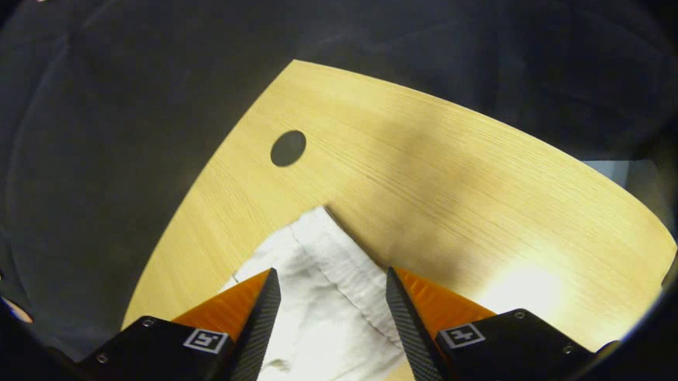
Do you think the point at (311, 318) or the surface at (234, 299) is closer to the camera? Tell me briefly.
The surface at (234, 299) is closest.
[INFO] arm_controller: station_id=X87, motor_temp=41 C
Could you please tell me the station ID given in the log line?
The station ID is X87.
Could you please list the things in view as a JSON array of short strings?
["light wooden table", "white cloth", "dark round spot on the table", "black and orange gripper fingers", "dark fabric background"]
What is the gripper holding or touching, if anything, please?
Nothing clearly held; a white cloth lies between its fingers
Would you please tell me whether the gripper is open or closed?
Open
